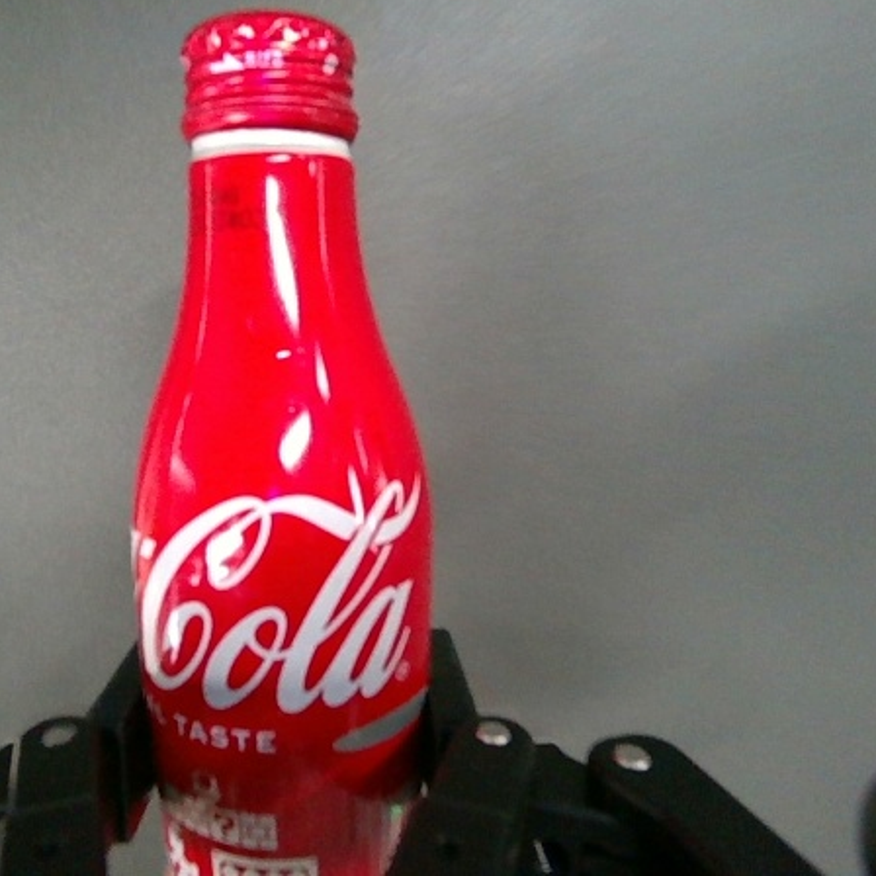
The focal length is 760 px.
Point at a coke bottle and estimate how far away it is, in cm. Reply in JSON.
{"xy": [282, 489], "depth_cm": 10.2}
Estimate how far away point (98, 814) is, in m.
0.086
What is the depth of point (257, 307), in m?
0.106
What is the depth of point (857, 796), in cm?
26.6
